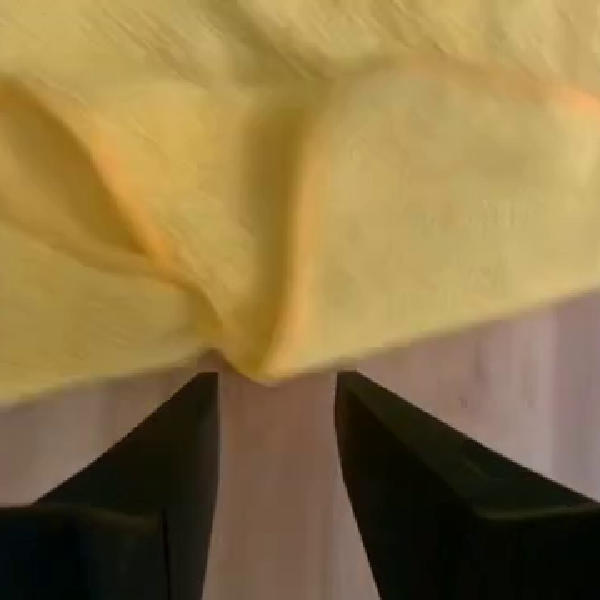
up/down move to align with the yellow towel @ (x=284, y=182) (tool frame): Up: 1.4 inches.
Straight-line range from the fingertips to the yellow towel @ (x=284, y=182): 2.4 inches.
